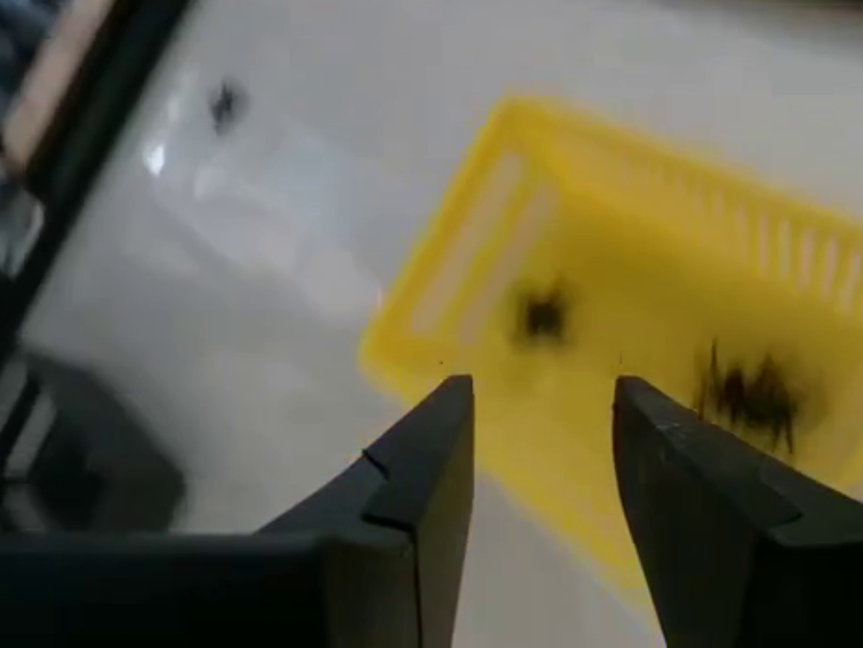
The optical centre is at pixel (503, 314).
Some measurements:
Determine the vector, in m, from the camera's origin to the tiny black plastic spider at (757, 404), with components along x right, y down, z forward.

(0.087, 0.032, 0.205)

